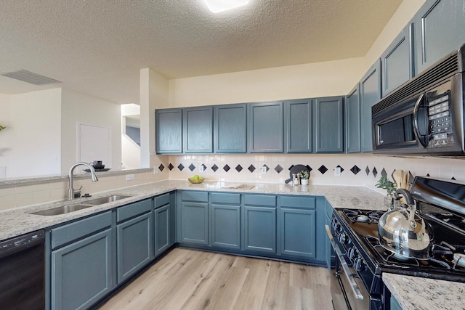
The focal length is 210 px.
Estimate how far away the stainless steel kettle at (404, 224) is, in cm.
95.5
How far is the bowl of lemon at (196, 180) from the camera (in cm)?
324.0
